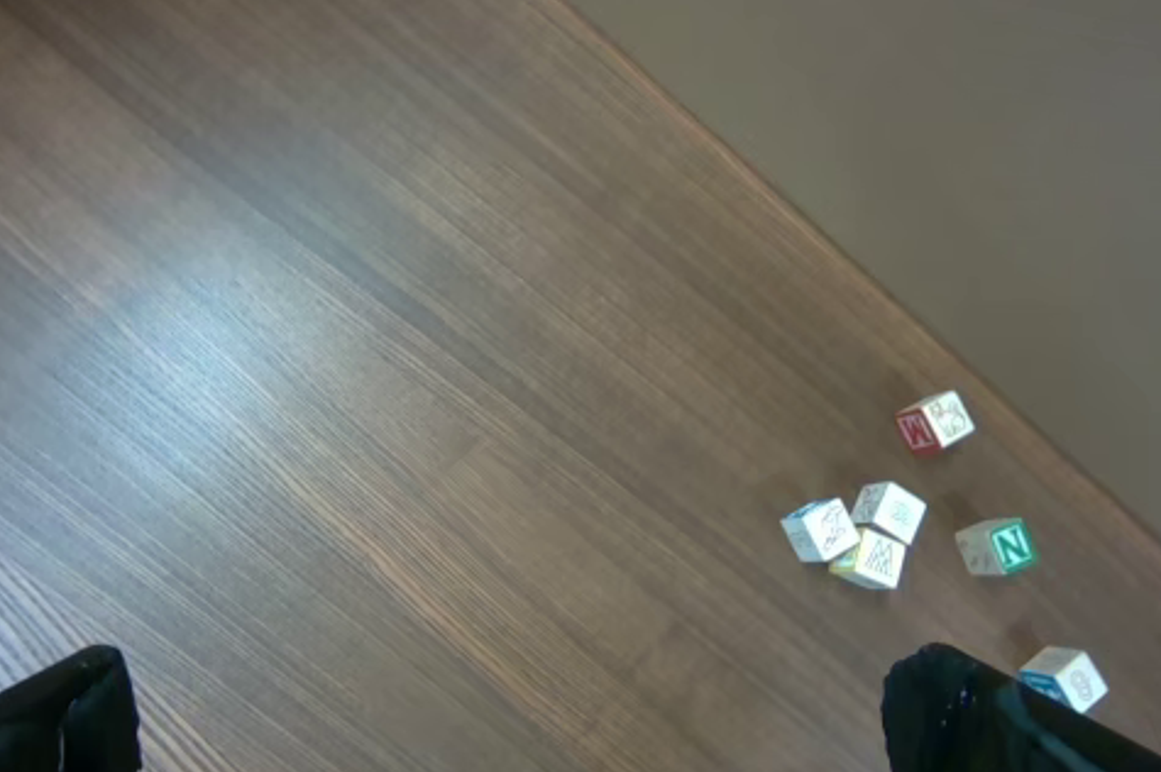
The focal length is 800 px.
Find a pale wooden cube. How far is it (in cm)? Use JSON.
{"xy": [890, 506], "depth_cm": 50.2}
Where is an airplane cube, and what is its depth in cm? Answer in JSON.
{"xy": [1057, 673], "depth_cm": 50.5}
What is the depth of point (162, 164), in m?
0.48
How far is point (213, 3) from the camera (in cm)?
51.7
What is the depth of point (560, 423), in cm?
50.1
